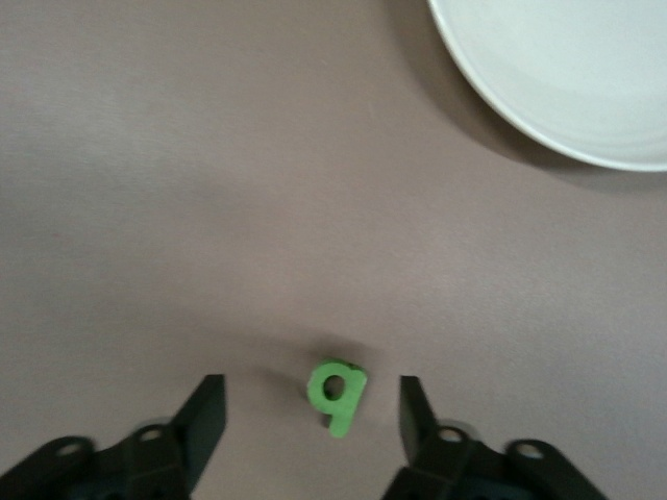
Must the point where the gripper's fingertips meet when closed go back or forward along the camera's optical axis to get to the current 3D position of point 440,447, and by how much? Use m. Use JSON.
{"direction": "back", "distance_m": 0.058}

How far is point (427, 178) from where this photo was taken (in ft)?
0.609

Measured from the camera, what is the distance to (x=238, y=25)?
17.9 centimetres

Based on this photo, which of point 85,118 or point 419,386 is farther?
point 85,118

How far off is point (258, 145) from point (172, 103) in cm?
4.2

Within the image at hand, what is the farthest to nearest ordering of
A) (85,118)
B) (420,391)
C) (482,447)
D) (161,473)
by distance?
1. (85,118)
2. (420,391)
3. (482,447)
4. (161,473)

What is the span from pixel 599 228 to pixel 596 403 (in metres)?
0.085

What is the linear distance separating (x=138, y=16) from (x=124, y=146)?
0.189ft

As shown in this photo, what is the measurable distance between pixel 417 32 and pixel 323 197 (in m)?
0.087

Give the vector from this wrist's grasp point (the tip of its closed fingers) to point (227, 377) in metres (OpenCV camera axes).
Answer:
(-0.039, -0.006, 0.019)

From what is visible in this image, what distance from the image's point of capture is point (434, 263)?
0.613 ft

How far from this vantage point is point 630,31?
0.185 meters

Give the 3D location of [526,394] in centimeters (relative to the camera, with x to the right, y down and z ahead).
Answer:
(9.1, 6.7, 19.2)

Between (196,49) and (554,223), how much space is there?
0.183 metres

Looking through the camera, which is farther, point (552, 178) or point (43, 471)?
point (552, 178)

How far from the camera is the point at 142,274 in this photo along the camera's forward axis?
0.179 metres

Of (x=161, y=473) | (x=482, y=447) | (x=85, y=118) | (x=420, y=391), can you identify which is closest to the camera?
(x=161, y=473)

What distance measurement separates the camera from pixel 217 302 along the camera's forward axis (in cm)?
18.2

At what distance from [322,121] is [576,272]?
139mm

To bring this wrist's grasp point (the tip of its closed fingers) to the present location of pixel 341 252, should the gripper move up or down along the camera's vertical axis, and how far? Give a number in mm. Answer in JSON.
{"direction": "up", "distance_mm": 63}

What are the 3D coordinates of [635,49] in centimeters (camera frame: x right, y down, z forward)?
(13.7, -9.4, 18.5)

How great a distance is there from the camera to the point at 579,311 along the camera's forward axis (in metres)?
0.192

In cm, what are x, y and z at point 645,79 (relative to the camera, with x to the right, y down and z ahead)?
(14.3, -8.1, 18.5)

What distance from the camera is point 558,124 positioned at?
0.571ft

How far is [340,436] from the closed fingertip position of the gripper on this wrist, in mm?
27

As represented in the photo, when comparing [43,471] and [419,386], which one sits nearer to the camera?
[43,471]

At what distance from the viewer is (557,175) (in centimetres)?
18.9
